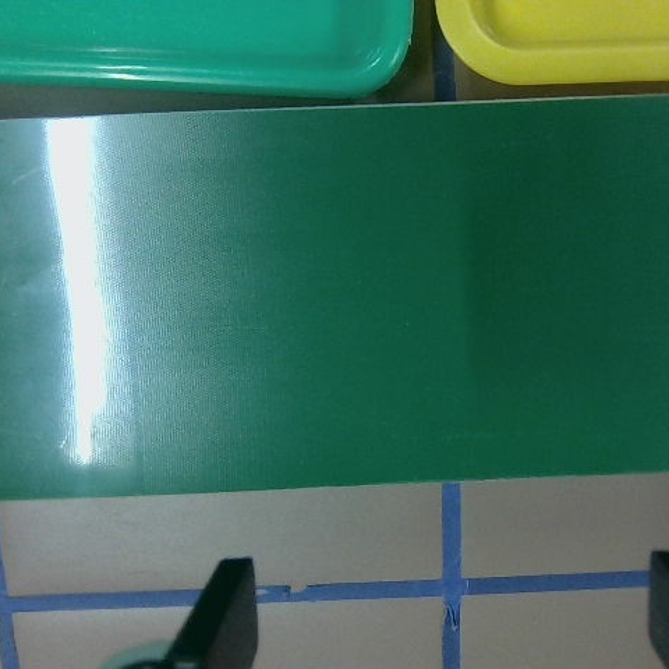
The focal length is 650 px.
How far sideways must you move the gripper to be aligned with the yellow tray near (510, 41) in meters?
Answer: It's 0.037 m to the right.
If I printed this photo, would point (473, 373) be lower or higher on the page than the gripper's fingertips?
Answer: In the photo, point (473, 373) appears higher than the gripper's fingertips.
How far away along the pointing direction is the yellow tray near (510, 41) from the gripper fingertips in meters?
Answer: 0.151 m more.
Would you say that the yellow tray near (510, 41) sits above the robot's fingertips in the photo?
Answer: Yes.
